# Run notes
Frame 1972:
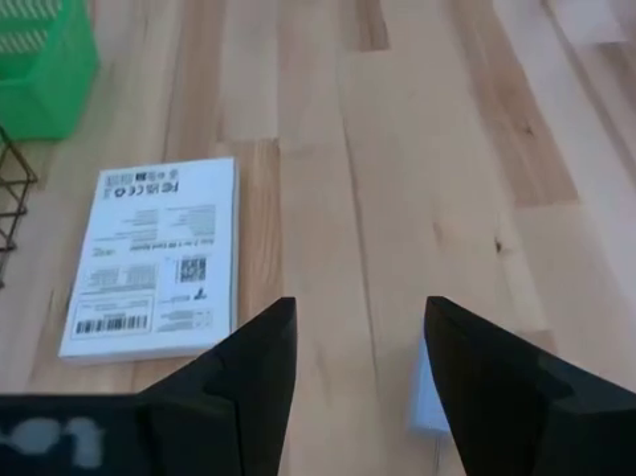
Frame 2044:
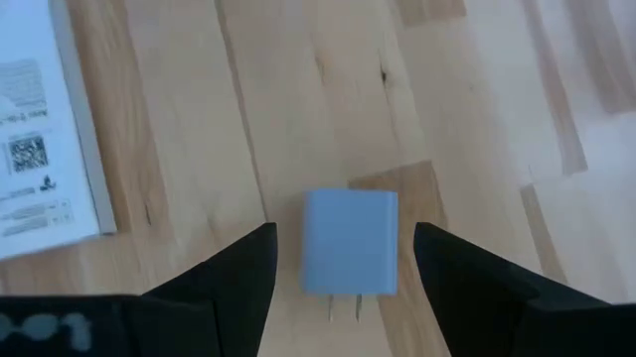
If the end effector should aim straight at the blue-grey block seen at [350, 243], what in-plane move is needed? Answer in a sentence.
The move is 0.3 cm right and 1.7 cm down.
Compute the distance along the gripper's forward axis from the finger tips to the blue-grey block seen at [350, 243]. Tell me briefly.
Approximately 2.5 cm.
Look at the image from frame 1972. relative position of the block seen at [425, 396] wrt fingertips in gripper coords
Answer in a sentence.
Travel 3.3 cm right, 7.1 cm down and 5.6 cm forward.
